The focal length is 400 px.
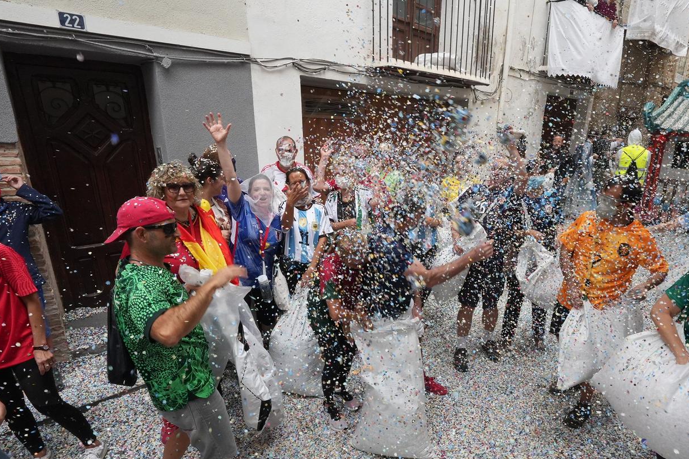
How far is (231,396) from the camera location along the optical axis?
3.20 metres

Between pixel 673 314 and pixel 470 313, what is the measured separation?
1855mm

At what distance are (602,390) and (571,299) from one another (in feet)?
2.90

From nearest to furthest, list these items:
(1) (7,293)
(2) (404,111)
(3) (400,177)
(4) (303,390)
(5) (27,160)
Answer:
(1) (7,293), (4) (303,390), (3) (400,177), (5) (27,160), (2) (404,111)

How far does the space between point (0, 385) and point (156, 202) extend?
1.75 metres

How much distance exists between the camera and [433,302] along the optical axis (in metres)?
4.69

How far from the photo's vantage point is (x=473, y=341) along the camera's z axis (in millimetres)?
3906

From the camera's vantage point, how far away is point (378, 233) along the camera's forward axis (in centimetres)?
260

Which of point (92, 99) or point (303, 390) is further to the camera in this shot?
point (92, 99)

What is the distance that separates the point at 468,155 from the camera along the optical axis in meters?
4.46

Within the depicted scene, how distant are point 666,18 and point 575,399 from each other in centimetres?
1105

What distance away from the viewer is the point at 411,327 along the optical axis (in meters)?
2.33

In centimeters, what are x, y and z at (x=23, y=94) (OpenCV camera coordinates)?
(-294, -122, 431)

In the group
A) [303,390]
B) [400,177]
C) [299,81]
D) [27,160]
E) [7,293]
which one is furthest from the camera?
[299,81]

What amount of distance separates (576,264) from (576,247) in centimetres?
12

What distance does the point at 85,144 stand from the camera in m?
4.68

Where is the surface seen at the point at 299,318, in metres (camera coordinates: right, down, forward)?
(-0.30, 0.67, 2.94)

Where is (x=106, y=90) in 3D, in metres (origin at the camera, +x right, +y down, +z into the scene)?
(-2.43, -1.41, 4.72)

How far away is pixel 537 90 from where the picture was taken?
8699 millimetres

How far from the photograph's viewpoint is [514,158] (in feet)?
11.3

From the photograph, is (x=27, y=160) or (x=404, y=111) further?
(x=404, y=111)

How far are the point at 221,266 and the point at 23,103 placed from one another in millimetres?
3040

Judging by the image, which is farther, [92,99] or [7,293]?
[92,99]
